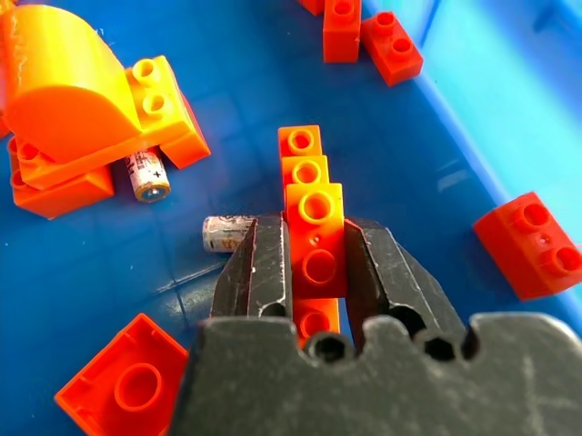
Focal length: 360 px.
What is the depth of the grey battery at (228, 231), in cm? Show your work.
Actual span ≈ 1.3 cm
Edges: (228, 216), (228, 252)
Span in the image = 252 − 216 = 36 px
Depth = focal length × actual span ÷ span in the image = 360 × 1.3 ÷ 36 = 13.0 cm
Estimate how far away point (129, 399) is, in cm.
10.1
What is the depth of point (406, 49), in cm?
15.1
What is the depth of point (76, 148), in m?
0.119
